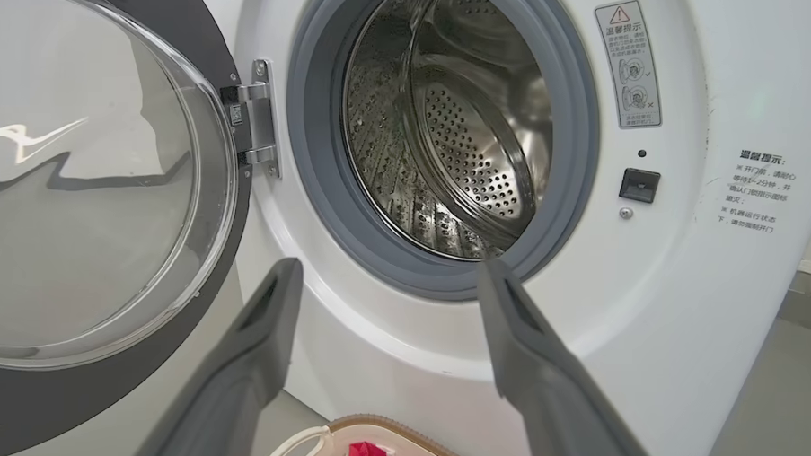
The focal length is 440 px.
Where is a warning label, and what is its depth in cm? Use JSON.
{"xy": [617, 17], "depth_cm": 27.8}
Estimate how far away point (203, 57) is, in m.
0.461
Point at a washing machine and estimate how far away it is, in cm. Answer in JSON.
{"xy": [450, 129], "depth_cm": 74.4}
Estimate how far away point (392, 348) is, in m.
0.497
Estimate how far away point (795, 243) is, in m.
0.241
